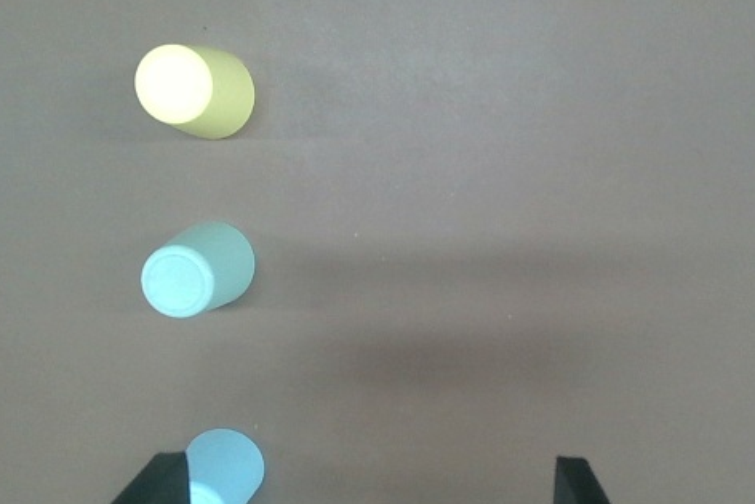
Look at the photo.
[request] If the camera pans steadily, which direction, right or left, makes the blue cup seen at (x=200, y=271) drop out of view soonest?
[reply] Right.
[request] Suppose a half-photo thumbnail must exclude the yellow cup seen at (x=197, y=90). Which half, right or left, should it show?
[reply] Right.
